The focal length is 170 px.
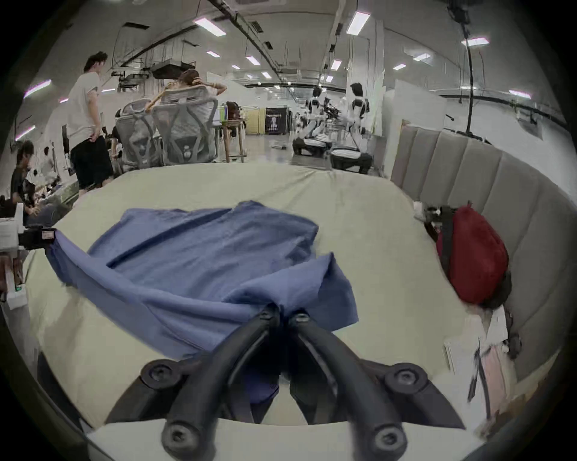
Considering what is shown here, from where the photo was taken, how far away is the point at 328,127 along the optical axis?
3326 mm

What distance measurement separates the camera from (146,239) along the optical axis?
13.07 inches

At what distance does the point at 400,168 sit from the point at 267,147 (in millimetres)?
4069

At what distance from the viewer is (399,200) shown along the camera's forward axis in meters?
0.633

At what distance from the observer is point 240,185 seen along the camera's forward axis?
64.0cm

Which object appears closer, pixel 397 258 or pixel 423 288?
pixel 423 288

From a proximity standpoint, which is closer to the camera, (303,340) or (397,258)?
(303,340)

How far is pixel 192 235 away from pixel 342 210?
433 millimetres

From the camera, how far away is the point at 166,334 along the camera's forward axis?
0.166 m

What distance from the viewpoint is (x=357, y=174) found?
2.851 feet

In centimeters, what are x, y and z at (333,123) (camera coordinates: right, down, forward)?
(97.6, -236.1, 320.1)

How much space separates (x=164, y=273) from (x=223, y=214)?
225 mm

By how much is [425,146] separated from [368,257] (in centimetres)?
62.5

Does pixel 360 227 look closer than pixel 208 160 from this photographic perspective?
Yes

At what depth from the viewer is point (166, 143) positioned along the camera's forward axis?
1.011m

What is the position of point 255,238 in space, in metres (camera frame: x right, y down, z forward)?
(-0.072, 0.017, 0.366)

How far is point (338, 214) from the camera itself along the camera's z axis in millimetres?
495

